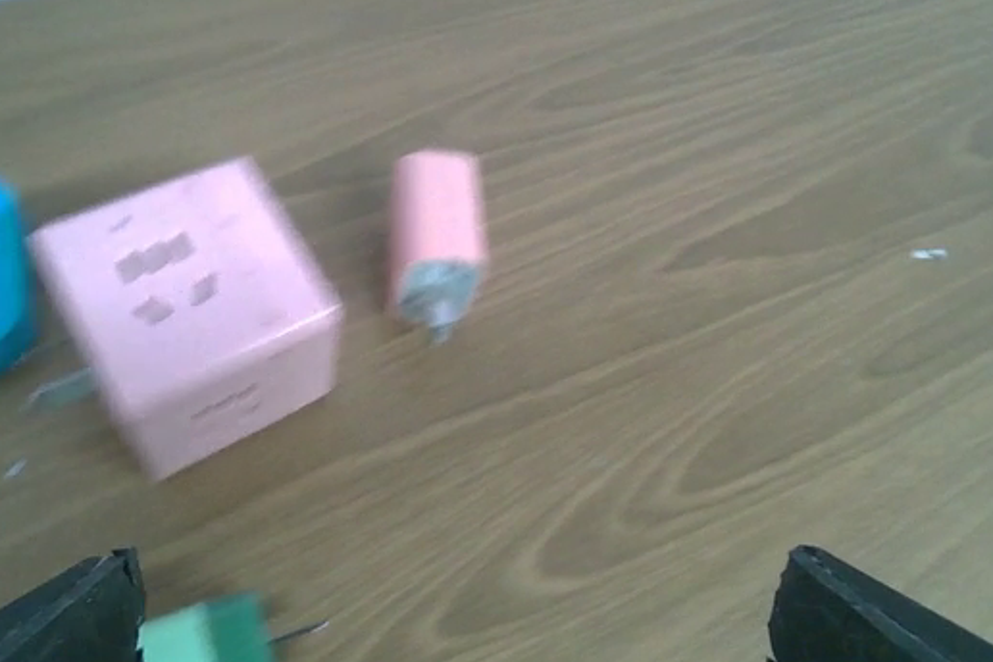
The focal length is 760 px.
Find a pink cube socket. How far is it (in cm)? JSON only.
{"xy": [189, 291], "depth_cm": 19.0}
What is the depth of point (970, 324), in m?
0.32
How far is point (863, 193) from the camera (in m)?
0.34
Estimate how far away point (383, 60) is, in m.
0.32
